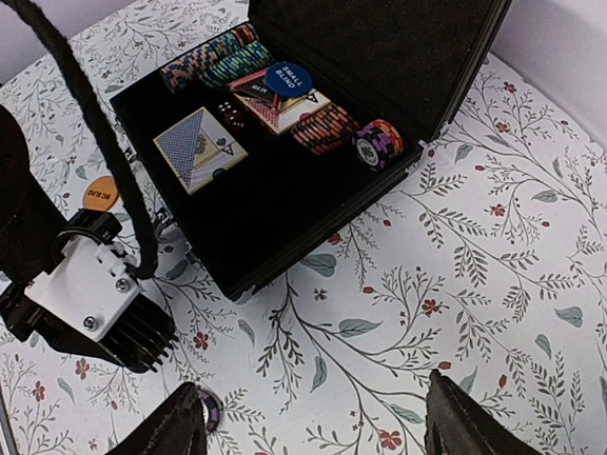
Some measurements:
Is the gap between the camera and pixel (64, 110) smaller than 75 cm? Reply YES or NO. YES
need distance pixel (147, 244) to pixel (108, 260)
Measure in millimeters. 48
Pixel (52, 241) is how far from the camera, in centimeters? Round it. 18
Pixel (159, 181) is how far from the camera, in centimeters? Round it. 30
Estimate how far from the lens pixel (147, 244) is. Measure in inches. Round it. 6
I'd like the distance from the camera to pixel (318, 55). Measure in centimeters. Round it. 35
